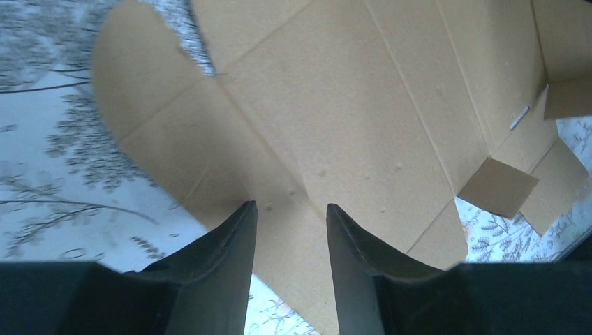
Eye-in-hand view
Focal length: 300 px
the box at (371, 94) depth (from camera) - 0.178 m
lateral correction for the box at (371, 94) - Right
